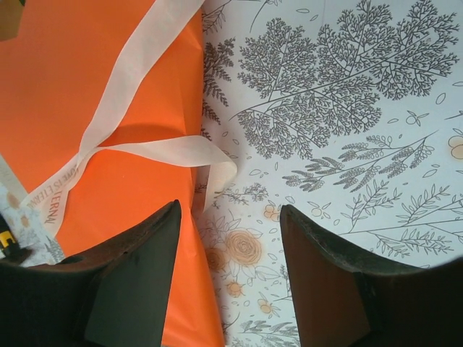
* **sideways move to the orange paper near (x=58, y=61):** 15 centimetres left
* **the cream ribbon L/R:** Left
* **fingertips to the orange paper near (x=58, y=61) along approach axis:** 14 centimetres
